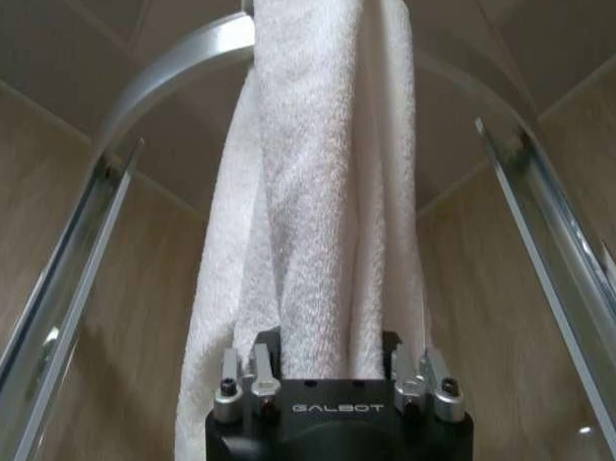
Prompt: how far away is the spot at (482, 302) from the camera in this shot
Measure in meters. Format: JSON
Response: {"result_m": 0.877}

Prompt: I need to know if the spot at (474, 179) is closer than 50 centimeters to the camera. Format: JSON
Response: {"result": false}

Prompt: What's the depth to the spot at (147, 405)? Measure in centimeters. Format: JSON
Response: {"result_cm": 79.3}

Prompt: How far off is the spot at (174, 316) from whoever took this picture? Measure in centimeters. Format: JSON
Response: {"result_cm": 92.1}

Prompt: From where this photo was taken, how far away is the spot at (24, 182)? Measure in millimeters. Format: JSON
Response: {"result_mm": 790}

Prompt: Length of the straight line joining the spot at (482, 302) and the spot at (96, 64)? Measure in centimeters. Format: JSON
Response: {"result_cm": 106.2}

